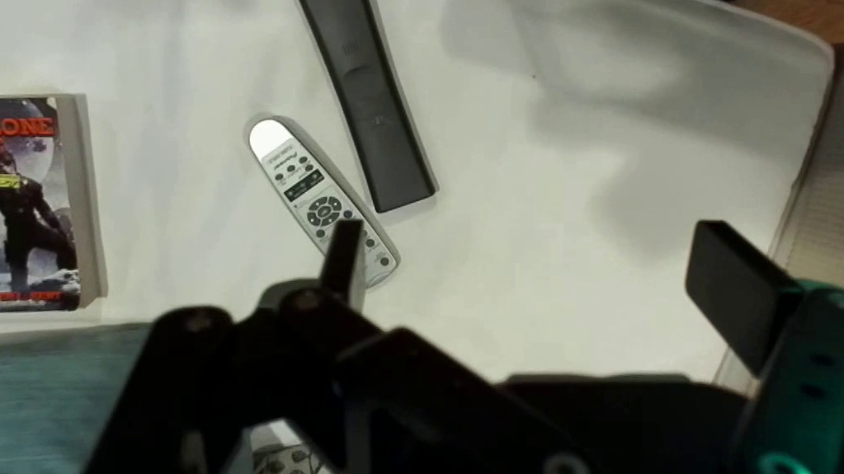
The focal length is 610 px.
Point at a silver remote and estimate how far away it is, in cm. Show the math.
Pixel: (318, 196)
Edge pixels: (296, 219), (345, 181)
Size in the image = sqrt((345 - 296)**2 + (219 - 181)**2) = 62 px
Actual size ~ 5.1 cm
Depth = focal length * actual size / size in the image = 610 * 5.1 / 62 = 50.2 cm
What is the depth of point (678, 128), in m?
0.522
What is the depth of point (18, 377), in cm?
43.8
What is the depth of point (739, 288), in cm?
13.5
